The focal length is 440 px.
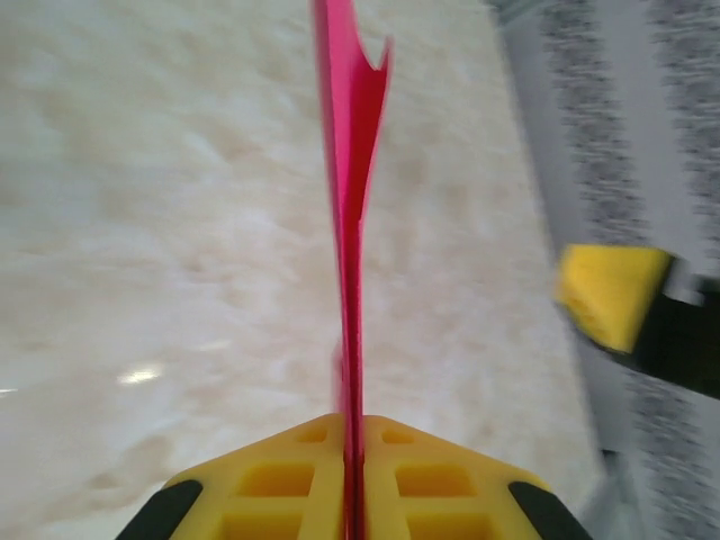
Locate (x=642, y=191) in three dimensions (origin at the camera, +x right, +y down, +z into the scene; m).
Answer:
(0.415, -0.117, 0.627)

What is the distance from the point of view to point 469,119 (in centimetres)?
53.2

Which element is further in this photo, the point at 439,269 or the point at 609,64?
the point at 609,64

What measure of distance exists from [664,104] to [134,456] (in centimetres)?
71.9

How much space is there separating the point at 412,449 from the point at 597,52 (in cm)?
73.0

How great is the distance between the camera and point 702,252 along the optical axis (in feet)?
1.96

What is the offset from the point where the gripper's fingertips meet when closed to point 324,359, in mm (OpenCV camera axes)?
(-21, 26, 218)

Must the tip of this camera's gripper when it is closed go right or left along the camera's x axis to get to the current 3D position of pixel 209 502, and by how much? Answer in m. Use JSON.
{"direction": "left", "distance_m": 0.020}

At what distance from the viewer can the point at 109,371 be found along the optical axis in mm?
216

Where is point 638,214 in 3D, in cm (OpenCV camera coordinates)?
(41.3, -8.6, 63.4)

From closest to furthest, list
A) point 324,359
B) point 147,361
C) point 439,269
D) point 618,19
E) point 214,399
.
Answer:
point 147,361 → point 214,399 → point 324,359 → point 439,269 → point 618,19

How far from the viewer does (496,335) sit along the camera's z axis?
487 mm

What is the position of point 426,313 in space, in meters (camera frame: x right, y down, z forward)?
(0.068, 0.036, 0.404)

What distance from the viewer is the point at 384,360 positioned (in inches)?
13.94

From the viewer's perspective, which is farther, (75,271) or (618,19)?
(618,19)

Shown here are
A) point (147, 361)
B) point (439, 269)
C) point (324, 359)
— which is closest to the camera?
point (147, 361)

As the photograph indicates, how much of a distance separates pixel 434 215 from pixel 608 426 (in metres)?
0.50

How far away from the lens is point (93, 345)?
8.38 inches

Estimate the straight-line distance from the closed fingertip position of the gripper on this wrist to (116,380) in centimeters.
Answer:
17.1

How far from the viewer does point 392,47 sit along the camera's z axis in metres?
0.44

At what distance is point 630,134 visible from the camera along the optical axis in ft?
2.04

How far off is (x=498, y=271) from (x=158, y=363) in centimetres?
39.8

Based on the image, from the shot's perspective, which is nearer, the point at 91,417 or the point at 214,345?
the point at 91,417

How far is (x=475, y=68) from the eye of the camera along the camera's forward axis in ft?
1.86

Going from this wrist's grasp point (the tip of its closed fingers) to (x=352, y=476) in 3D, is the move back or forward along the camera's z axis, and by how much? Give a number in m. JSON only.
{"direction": "back", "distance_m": 0.020}

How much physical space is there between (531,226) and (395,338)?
339 mm

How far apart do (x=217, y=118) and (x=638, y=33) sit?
60.6cm
